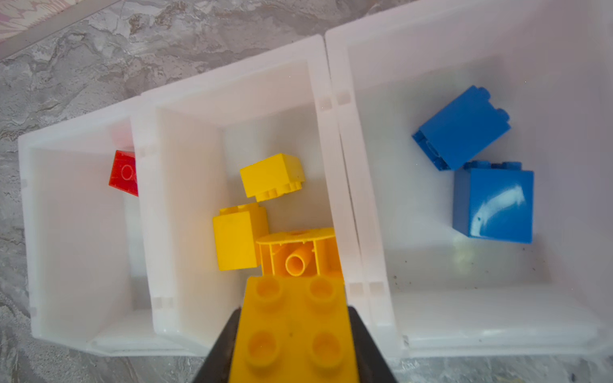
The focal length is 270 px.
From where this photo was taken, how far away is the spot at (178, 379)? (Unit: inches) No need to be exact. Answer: 10 in
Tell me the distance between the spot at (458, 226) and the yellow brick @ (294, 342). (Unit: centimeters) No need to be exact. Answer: 15 cm
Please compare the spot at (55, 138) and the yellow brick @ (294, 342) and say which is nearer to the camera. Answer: the yellow brick @ (294, 342)
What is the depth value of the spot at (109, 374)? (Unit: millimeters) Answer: 281 mm
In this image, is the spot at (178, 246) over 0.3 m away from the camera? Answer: no
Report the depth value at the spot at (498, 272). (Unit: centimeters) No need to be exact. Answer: 19 cm
